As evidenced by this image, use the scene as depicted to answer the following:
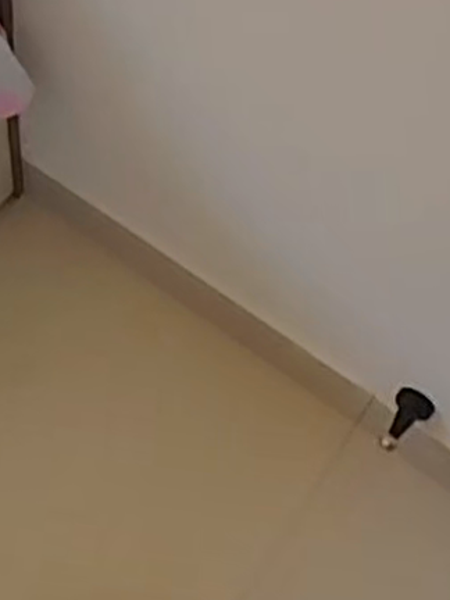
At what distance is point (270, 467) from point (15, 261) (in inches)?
18.11

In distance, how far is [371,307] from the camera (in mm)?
1059

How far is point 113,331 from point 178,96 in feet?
1.325

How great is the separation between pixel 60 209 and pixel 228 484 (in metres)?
0.444

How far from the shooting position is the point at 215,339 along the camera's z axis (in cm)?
130.5

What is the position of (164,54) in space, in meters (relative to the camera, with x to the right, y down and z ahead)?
(-0.072, -0.299, 1.129)

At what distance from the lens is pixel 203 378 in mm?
1328

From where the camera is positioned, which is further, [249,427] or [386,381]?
[249,427]

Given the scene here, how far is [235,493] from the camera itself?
1.349 meters

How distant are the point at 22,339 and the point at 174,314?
248mm

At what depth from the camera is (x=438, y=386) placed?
112.5 cm

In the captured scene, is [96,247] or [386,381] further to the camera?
[96,247]

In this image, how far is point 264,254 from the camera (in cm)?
106.6

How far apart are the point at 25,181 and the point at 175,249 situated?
25.1cm

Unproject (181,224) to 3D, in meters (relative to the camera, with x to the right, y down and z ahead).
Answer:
(-0.055, -0.096, 1.195)

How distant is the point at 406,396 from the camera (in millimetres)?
1155

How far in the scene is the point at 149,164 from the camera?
1244 mm

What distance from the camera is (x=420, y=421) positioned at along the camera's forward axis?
1163mm

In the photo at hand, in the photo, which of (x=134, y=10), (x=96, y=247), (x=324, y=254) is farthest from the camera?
(x=96, y=247)

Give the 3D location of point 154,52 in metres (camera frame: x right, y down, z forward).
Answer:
(-0.087, -0.310, 1.158)

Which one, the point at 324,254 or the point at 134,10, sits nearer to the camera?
the point at 324,254

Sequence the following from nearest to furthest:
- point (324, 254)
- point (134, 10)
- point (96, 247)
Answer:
point (324, 254) < point (134, 10) < point (96, 247)

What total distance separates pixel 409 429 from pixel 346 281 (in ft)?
0.743
